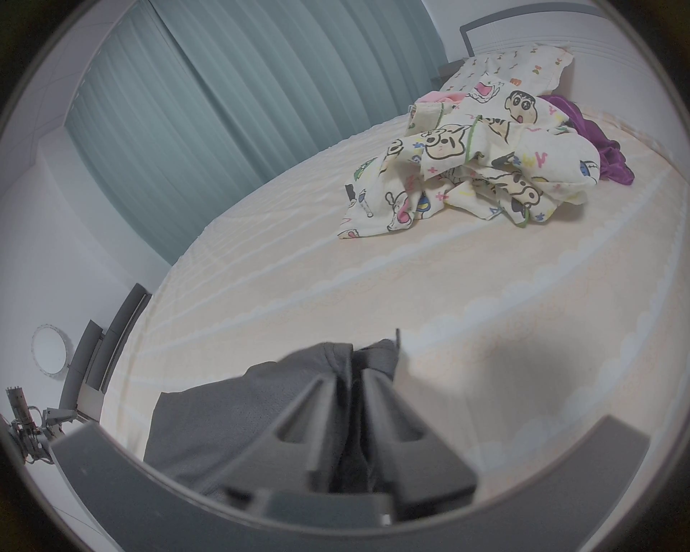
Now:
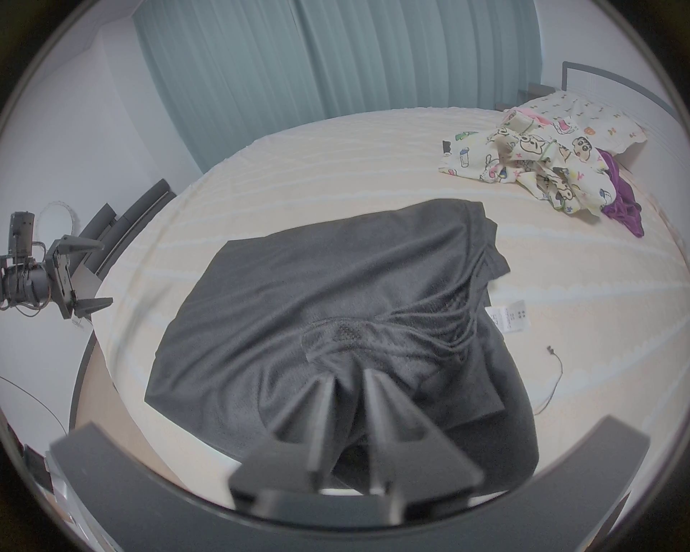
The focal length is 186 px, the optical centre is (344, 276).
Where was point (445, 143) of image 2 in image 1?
[348, 188]
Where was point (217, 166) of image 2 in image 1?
[173, 268]
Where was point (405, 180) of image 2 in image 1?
[299, 272]
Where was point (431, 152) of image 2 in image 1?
[337, 206]
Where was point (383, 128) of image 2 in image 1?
[300, 185]
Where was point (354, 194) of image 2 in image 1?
[249, 314]
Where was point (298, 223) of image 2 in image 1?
[205, 369]
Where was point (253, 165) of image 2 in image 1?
[193, 269]
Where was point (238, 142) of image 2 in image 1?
[194, 230]
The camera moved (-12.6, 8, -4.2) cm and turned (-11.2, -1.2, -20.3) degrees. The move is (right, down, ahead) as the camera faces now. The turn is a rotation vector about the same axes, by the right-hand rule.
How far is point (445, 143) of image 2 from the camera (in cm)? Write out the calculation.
Same point in image 1: (348, 188)
Lens distortion: too large to triangulate
Depth: about 28.4 cm
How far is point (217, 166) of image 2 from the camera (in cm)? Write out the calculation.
Same point in image 1: (173, 268)
Lens distortion: too large to triangulate
Depth: about 79.9 cm
